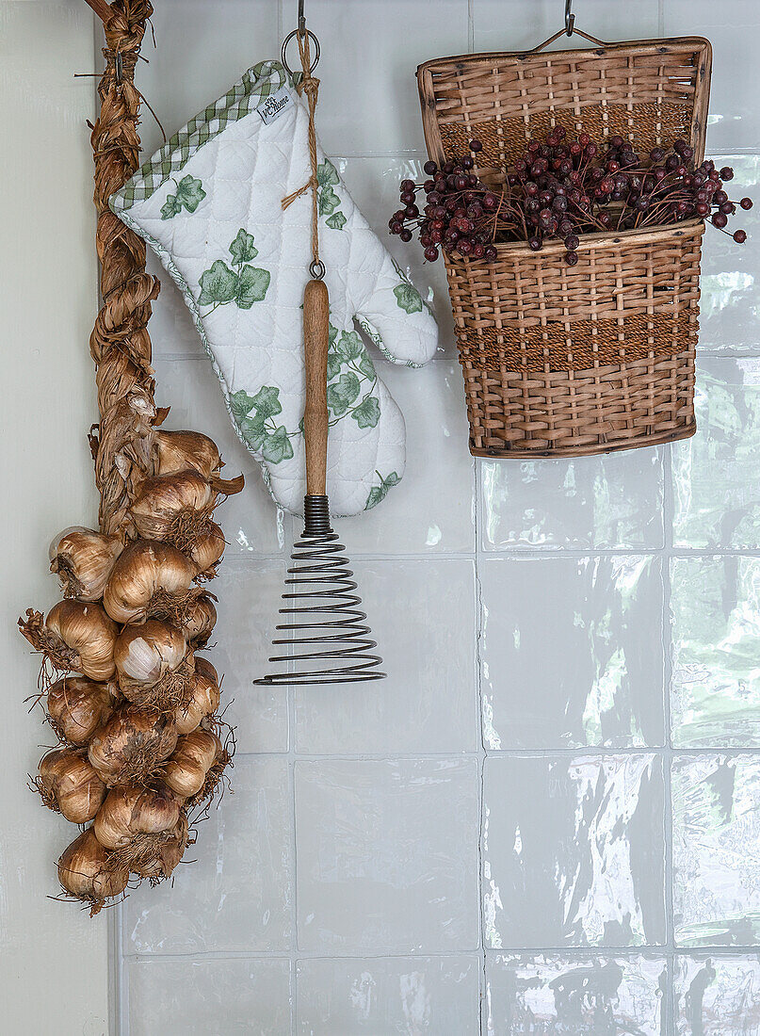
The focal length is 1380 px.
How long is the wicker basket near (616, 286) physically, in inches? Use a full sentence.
The true length of the wicker basket near (616, 286), not its pixel size, is 10.6in.

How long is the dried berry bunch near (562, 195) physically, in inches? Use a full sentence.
The true length of the dried berry bunch near (562, 195), not its pixel size, is 8.7in.

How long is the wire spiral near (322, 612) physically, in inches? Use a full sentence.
The true length of the wire spiral near (322, 612), not its pixel size, is 5.3in.

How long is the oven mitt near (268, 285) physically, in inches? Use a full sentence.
The true length of the oven mitt near (268, 285), not its pixel size, is 11.6in.

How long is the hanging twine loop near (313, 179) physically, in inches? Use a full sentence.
The true length of the hanging twine loop near (313, 179), not its pixel size, is 6.6in.

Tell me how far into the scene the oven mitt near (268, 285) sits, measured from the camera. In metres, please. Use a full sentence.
The depth of the oven mitt near (268, 285) is 0.947m.

